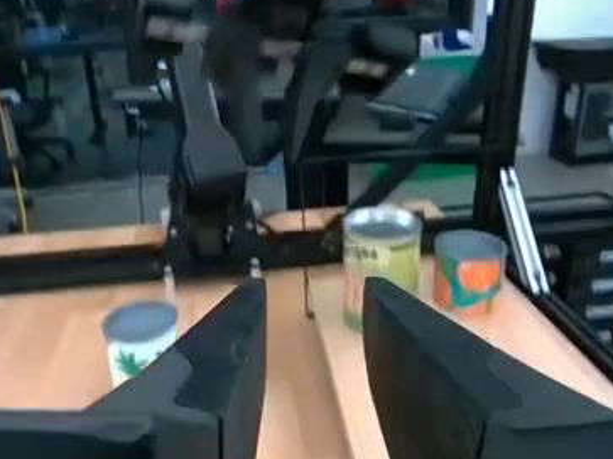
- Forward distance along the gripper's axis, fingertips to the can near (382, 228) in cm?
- Still 34.1 centimeters.
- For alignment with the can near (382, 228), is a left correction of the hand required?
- nope
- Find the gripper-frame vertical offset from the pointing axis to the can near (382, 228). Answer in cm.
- It's 12.7 centimeters down.
